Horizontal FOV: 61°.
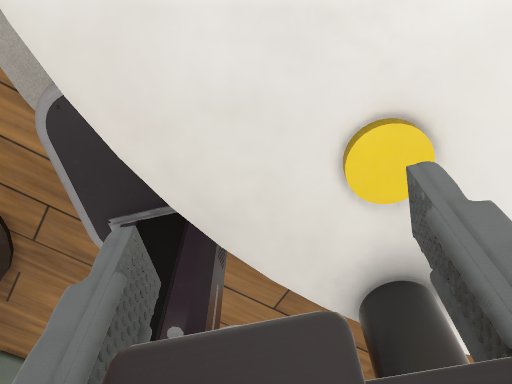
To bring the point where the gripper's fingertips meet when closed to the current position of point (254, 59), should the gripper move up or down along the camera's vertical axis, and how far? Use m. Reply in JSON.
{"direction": "up", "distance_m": 0.110}

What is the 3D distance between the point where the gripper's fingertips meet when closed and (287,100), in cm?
19.5

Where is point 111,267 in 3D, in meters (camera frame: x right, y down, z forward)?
(-0.045, 0.023, 0.135)

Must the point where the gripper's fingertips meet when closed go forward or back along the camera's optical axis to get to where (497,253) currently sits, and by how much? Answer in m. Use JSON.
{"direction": "back", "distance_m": 0.059}

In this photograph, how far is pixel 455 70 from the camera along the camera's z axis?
0.323 m

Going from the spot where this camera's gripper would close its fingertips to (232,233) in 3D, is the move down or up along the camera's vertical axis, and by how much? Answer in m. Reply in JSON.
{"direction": "down", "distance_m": 0.024}

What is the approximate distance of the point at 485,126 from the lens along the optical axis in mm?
343

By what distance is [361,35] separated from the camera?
1.021ft

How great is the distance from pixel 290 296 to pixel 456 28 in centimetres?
118.9

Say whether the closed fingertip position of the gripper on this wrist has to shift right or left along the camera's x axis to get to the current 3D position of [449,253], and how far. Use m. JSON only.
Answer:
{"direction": "right", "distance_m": 0.041}

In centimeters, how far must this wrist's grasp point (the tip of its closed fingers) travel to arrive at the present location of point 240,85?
19.5

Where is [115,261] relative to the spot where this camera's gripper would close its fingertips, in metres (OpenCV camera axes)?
(-0.051, 0.009, -0.020)

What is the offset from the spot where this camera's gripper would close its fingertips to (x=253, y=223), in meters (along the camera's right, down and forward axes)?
(-0.009, 0.015, 0.228)

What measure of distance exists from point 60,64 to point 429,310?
356mm

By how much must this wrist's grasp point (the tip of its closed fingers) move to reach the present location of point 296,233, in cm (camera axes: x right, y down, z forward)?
(2.9, 2.4, 23.3)

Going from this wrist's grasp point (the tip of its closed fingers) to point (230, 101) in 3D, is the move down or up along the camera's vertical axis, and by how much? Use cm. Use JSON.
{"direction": "up", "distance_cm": 8.2}

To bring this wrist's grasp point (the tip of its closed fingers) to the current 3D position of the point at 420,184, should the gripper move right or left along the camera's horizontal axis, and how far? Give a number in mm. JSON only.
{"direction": "right", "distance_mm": 43}

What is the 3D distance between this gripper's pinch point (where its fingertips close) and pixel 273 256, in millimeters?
250

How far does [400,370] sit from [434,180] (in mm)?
253

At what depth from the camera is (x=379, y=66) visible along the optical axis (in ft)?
1.055
